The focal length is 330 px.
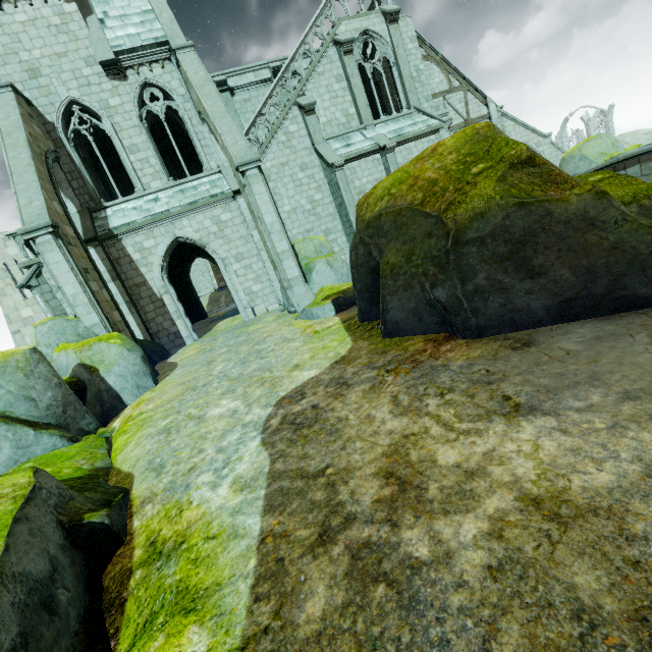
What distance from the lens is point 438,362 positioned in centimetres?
475

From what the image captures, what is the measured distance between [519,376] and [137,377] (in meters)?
9.73

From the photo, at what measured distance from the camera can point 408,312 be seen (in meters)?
6.05

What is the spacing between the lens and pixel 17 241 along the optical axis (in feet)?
46.8

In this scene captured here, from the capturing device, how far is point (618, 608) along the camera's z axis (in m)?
1.63

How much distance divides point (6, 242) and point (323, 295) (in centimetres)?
3850

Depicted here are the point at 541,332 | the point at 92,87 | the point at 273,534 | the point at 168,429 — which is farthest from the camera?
the point at 92,87

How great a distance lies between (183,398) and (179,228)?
10.3m

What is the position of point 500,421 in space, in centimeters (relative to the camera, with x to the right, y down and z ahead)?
(169, 92, 316)

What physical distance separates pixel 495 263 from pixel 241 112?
1939 centimetres

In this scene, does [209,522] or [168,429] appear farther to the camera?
[168,429]

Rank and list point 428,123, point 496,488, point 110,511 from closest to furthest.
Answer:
1. point 496,488
2. point 110,511
3. point 428,123

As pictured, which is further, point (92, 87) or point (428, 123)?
point (428, 123)

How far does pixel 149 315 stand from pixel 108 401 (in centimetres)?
702

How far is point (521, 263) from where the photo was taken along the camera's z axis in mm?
4730

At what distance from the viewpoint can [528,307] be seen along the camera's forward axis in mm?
4660

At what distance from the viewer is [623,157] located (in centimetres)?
1510

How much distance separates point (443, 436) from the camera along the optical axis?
3.25 metres

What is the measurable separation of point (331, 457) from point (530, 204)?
4.52 meters

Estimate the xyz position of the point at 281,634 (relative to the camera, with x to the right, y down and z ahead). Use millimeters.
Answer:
(-286, 1987, 2102)

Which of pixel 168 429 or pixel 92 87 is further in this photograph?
pixel 92 87

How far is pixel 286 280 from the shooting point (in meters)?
12.8

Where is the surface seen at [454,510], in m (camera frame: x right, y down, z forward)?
(0.97, 1.39, 2.45)
